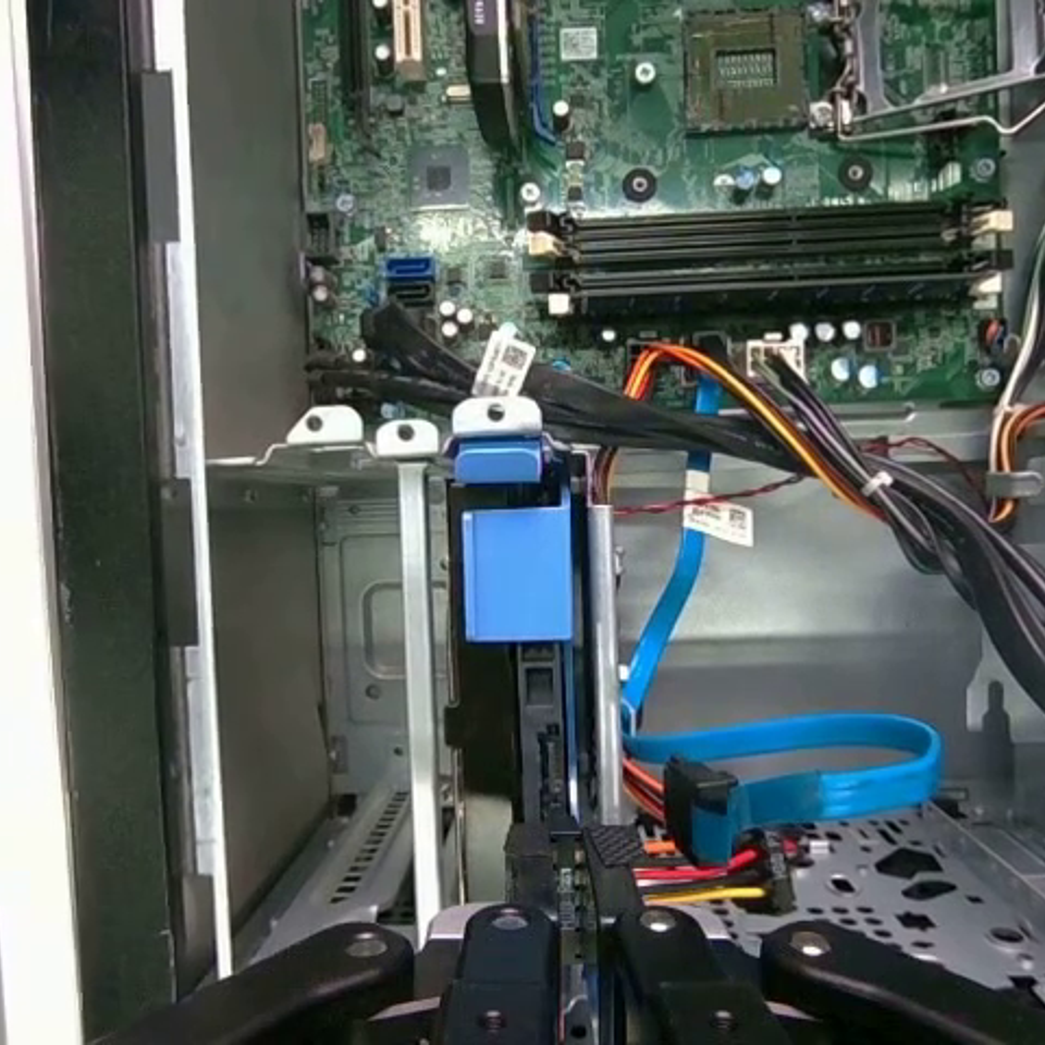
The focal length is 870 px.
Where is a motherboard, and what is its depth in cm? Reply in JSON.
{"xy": [601, 175], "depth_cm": 30.7}
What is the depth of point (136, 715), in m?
0.160
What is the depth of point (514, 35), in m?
0.245
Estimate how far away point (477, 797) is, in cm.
17.8
